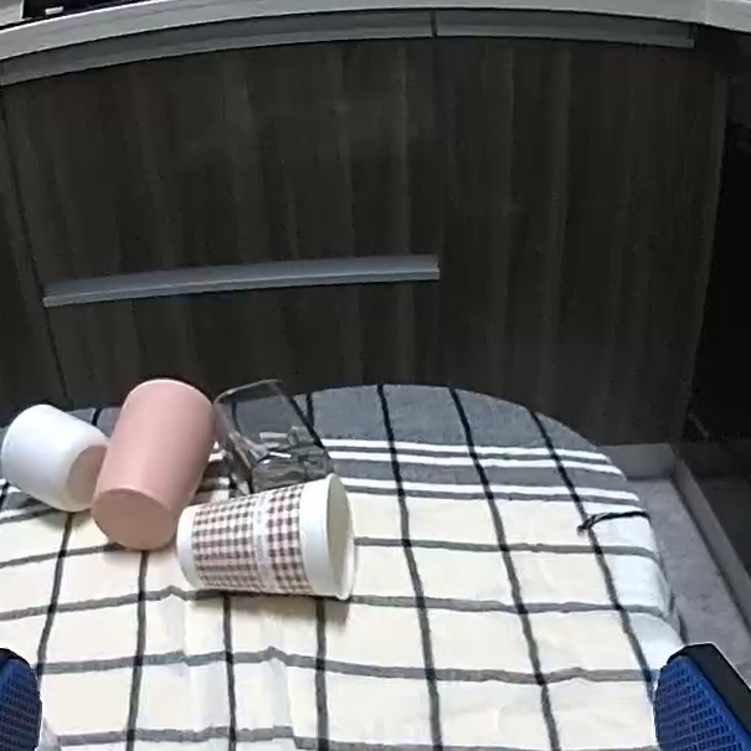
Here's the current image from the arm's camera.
Query: Teleop here, how wide is the pink cup at 159,449 so I can set the jaws?
Result: 2.5 inches, roughly.
Query: Using depth, how far is the pink cup at 159,449 from the brown-checked paper cup at 289,539?
Result: Best guess: 5.1 inches.
Query: Could you estimate how far the white cup at 49,454 is from the camera?
Result: About 19.9 inches.
